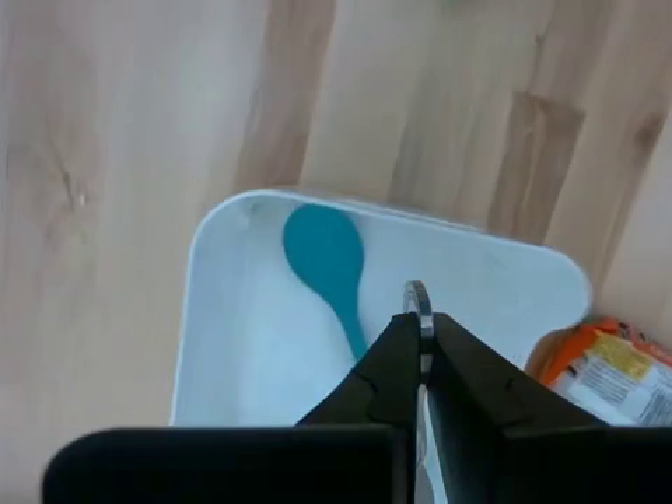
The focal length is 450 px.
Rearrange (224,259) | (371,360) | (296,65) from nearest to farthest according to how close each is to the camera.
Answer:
(371,360) < (296,65) < (224,259)

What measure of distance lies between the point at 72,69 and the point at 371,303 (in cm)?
17.0

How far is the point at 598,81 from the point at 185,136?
20.0cm

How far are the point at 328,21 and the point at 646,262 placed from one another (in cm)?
21.0

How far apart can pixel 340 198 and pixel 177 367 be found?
12.1 cm

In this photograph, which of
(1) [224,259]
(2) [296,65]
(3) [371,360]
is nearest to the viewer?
(3) [371,360]

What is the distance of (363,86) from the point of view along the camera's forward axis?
21.0cm

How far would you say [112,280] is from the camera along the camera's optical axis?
232mm

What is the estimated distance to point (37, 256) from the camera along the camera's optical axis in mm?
228

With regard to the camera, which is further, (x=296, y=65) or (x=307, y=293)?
(x=307, y=293)

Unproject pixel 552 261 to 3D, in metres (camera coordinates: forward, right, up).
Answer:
(0.230, 0.115, -0.005)

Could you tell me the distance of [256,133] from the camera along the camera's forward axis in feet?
0.71

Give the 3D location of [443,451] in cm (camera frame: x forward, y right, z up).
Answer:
(8.3, 2.0, -3.8)

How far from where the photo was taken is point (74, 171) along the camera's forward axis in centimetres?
21.8

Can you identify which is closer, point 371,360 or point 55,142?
point 371,360

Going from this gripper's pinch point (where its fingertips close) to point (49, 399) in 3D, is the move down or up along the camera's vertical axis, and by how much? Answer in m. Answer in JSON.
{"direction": "down", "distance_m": 0.056}

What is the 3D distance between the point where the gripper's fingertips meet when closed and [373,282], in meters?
0.12

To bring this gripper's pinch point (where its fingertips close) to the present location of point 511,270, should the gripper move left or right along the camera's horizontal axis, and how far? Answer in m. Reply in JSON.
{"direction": "right", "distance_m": 0.071}

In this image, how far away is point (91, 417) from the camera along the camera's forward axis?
0.25m

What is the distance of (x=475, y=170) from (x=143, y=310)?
0.591 ft

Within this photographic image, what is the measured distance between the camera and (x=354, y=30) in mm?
204

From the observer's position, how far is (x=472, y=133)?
8.53 inches

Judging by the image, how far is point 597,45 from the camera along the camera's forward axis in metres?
0.21

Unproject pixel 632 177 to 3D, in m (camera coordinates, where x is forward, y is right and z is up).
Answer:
(0.224, 0.156, 0.040)

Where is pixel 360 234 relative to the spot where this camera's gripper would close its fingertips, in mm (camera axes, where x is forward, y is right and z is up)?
(116, -9, 29)

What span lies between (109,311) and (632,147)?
0.28m
